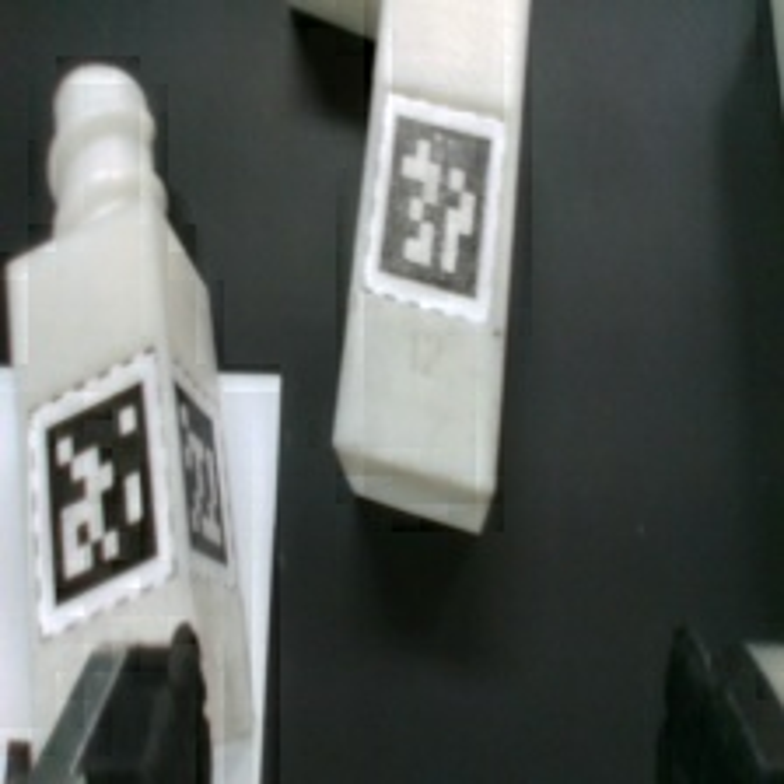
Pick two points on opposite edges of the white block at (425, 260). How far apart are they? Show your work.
Physical size: about 3.0 cm
Endpoints: (354, 255), (508, 266)
Size in the image = sqrt((508 - 354)^2 + (266 - 255)^2) = 154 px
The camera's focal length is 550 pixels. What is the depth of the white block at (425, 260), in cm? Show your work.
Distance = focal length * physical size / size in the image = 550 * 3.0 / 154 = 10.7 cm
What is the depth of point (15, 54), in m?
0.157
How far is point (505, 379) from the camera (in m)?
0.133
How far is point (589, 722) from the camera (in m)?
0.120
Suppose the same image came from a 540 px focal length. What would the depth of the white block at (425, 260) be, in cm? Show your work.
Distance = focal length * physical size / size in the image = 540 * 3.0 / 154 = 10.5 cm
